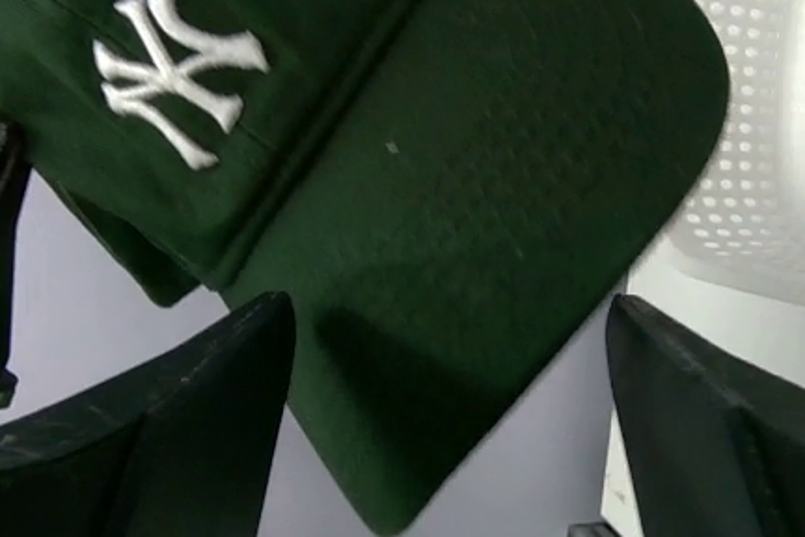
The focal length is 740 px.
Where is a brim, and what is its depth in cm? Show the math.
Location: (535, 122)
Edges: (337, 123), (610, 291)
Size in pixels = √((610 − 337)² + (291 − 123)²) = 321 px
Physical size ≈ 6.5 cm
Depth = focal length × physical size / size in pixels = 740 × 6.5 / 321 = 15.0 cm
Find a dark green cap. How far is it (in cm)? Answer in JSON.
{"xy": [315, 47], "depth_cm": 15.1}
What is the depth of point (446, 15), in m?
0.15
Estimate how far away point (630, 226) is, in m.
0.13
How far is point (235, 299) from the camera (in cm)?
17.6
